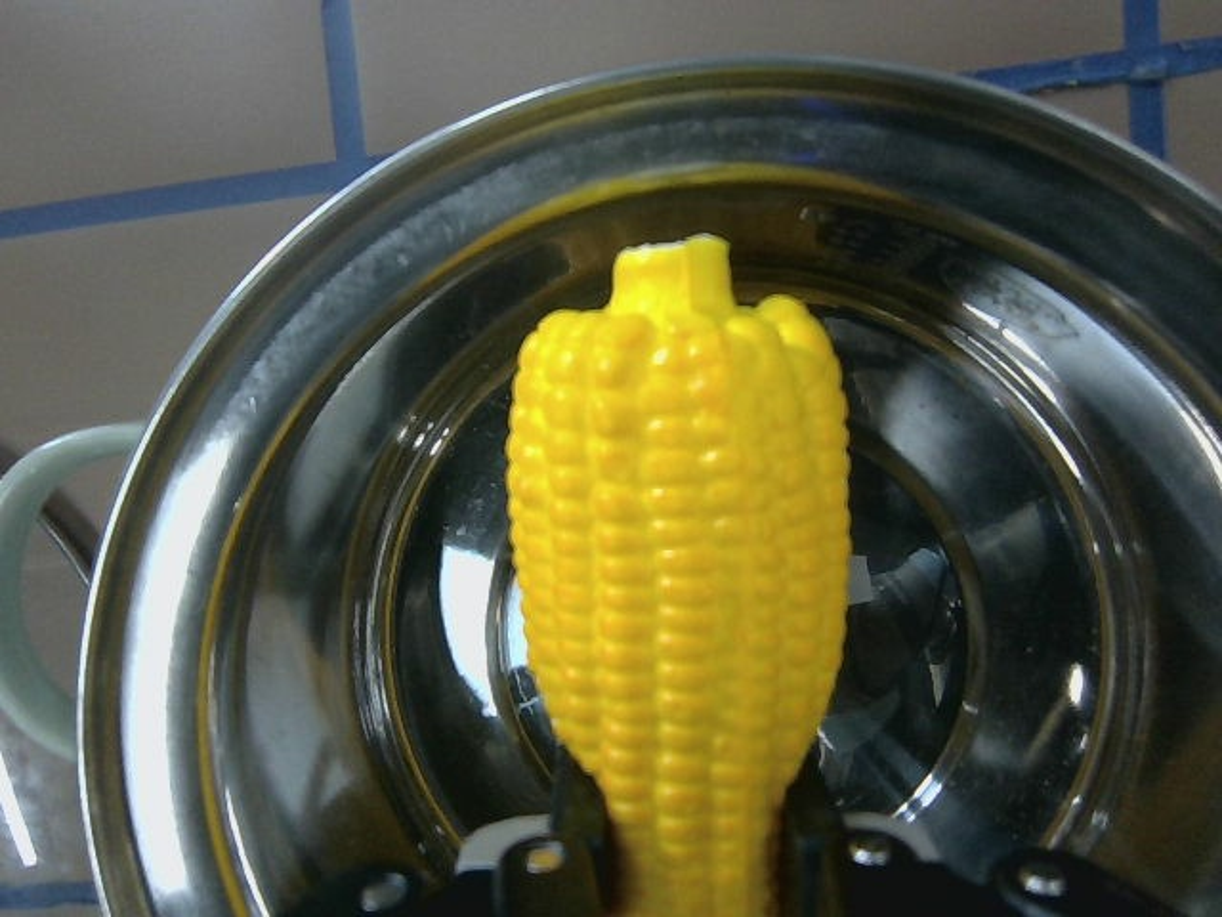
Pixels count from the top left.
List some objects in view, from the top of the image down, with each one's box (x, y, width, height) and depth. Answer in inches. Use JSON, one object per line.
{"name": "shiny metal bowl", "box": [82, 61, 1140, 854], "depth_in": 9.3}
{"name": "light green mug", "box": [0, 422, 145, 338], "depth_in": 7.0}

